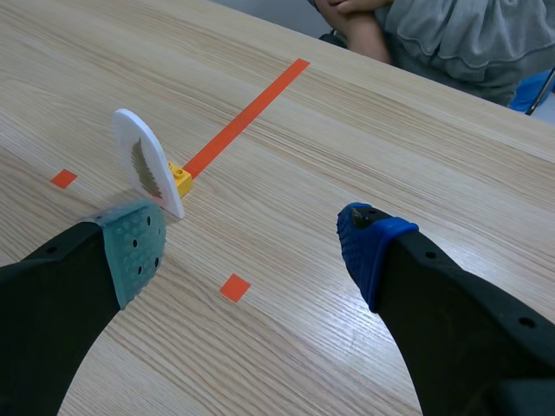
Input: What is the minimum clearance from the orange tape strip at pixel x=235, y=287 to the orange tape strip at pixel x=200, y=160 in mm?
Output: 122 mm
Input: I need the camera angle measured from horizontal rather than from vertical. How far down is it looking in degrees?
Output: 56 deg
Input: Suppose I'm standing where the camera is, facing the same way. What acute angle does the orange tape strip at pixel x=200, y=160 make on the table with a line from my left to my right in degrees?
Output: 58 deg
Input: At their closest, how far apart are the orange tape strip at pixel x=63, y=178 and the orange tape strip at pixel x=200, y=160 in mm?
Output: 110 mm
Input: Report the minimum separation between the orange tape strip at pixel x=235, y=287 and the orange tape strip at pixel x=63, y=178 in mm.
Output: 201 mm
